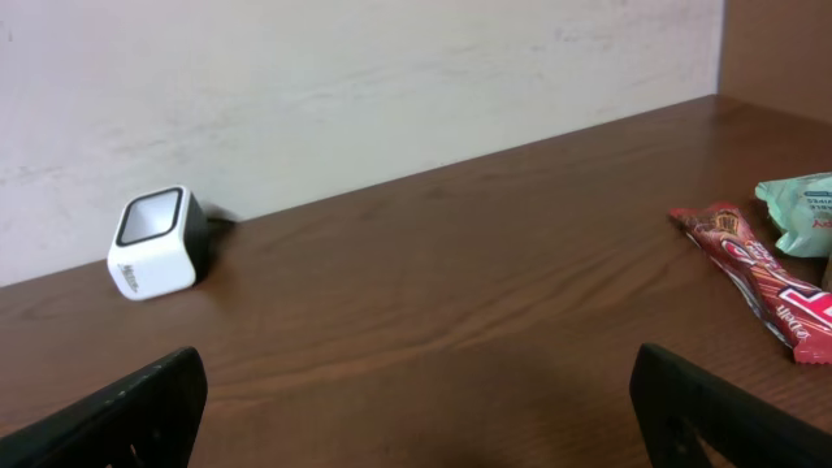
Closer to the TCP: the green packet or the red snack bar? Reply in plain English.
My pick is the red snack bar.
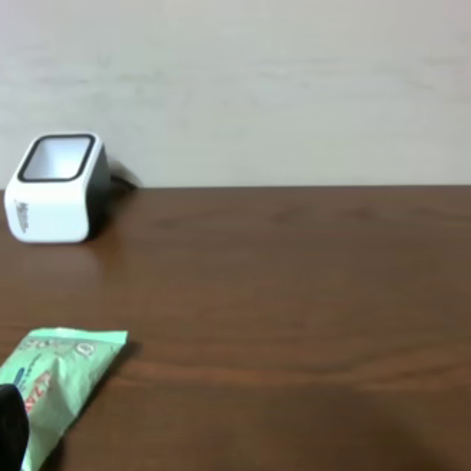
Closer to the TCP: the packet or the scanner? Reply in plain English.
My pick is the packet.
